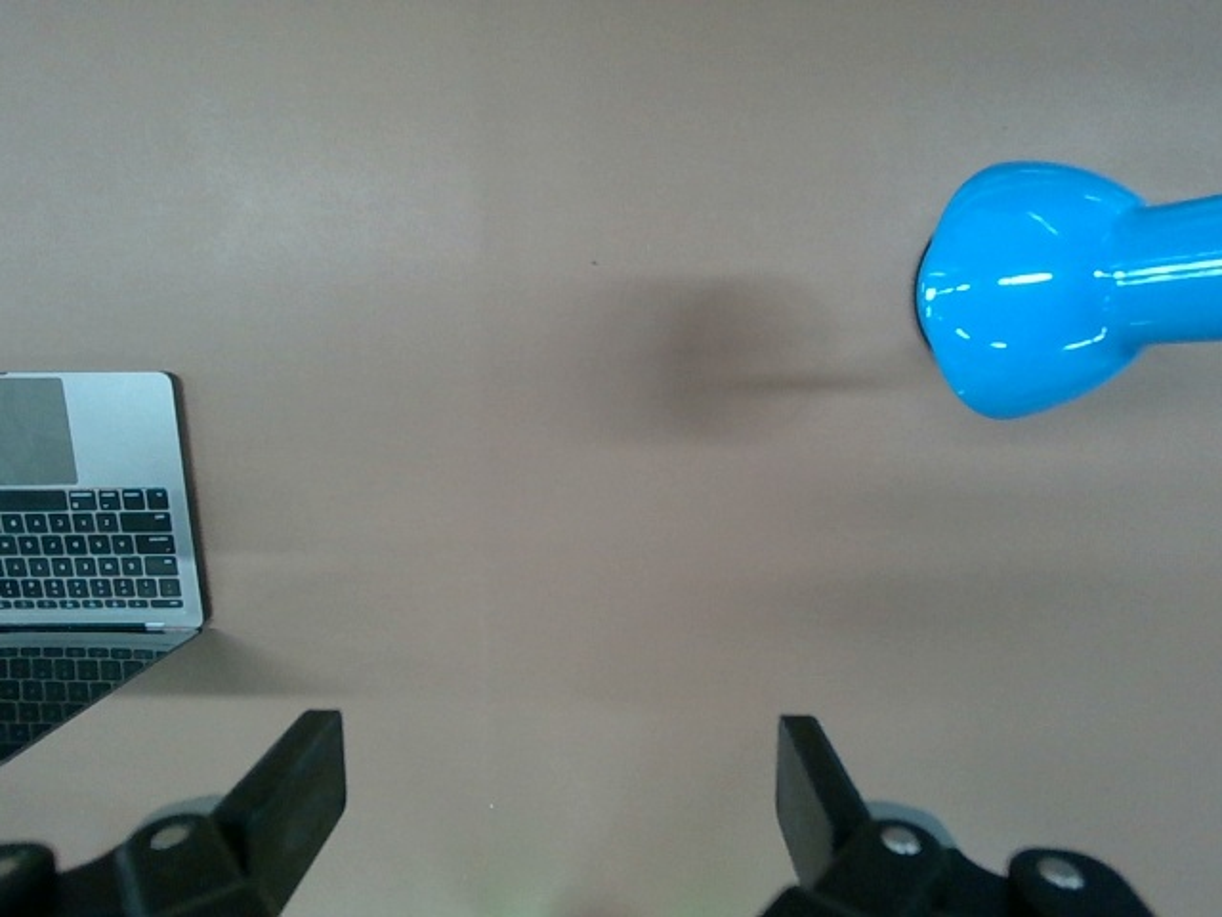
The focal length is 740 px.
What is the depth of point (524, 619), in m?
0.608
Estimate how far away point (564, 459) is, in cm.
58.1
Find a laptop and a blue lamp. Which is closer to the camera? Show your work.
Laptop: pixel (98, 518), depth ≈ 58.5 cm
Blue lamp: pixel (1039, 285), depth ≈ 30.5 cm
Depths: 30.5 < 58.5
Answer: blue lamp
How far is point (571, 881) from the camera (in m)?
0.656
